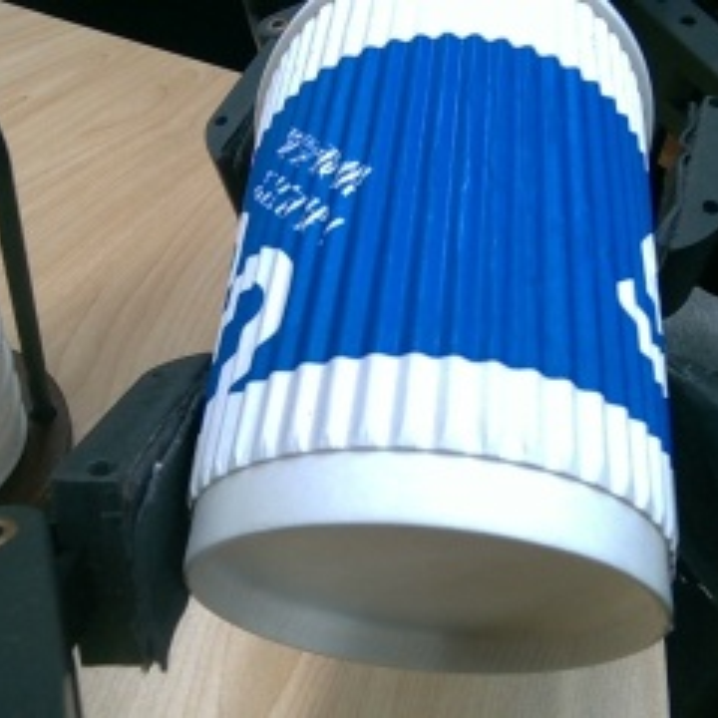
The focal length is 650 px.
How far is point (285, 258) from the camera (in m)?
0.07
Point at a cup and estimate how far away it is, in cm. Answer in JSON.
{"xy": [447, 300], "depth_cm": 6.4}
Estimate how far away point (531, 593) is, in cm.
6.7
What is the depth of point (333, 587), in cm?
7.3
